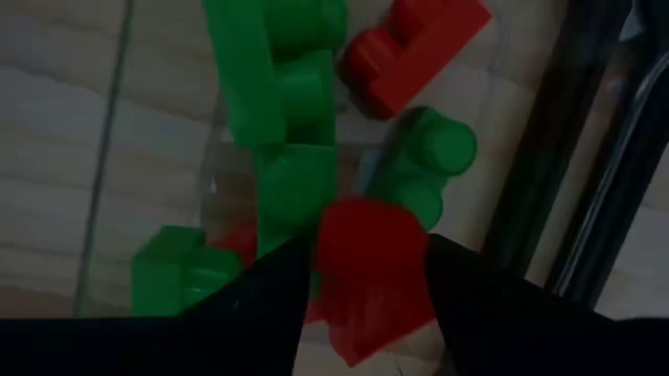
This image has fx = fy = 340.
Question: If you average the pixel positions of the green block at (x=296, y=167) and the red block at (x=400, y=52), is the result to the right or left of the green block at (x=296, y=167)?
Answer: right

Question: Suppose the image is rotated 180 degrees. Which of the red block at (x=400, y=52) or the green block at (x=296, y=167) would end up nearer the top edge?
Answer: the green block

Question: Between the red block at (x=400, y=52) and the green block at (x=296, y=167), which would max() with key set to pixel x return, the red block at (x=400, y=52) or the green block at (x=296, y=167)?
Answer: the red block

